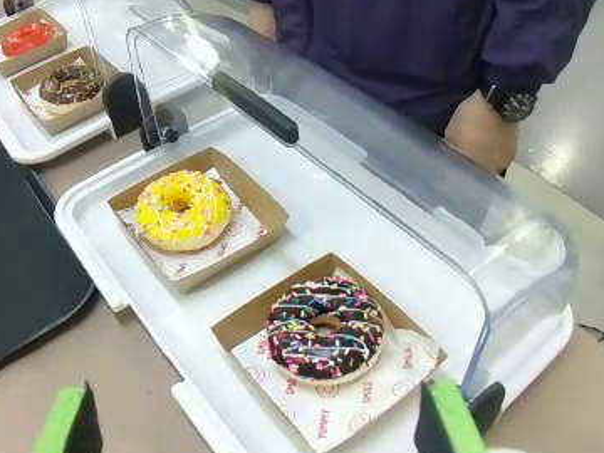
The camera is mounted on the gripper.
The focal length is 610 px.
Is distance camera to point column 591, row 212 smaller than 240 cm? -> yes
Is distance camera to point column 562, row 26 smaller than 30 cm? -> no
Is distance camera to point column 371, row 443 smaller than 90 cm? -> yes
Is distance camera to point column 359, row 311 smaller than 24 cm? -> no
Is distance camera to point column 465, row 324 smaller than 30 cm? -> no
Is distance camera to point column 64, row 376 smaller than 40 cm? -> no
